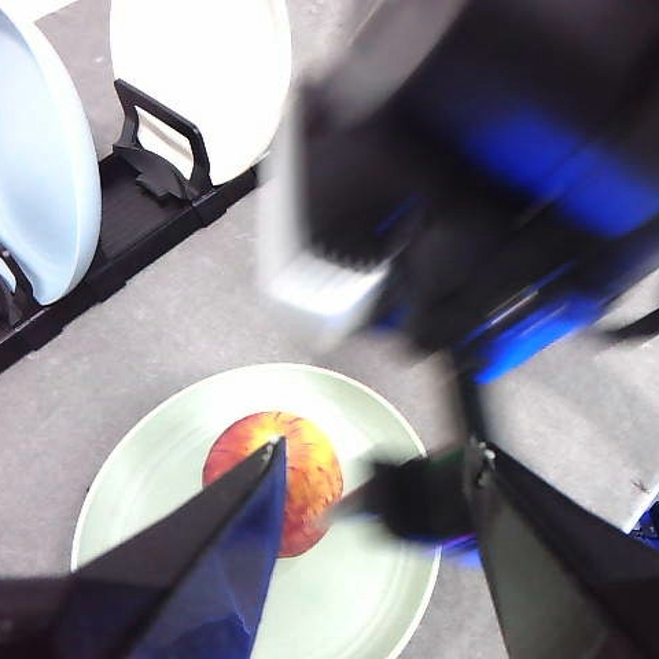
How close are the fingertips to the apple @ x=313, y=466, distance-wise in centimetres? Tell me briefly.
The apple @ x=313, y=466 sits 20.1 cm from the gripper's fingertips.

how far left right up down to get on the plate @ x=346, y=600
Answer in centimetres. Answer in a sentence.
In the plane perpendicular to the gripper's axis, the tool must move to align with the plate @ x=346, y=600 by 1.6 cm to the left and 18.2 cm down.

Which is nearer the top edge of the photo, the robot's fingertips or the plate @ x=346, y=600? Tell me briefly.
The robot's fingertips are closer to the top edge than the plate @ x=346, y=600.

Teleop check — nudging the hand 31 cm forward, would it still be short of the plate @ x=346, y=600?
No

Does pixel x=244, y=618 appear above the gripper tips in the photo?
No.

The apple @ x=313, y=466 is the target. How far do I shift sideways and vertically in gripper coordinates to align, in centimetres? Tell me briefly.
Shift 3.3 cm to the left and 10.9 cm down.

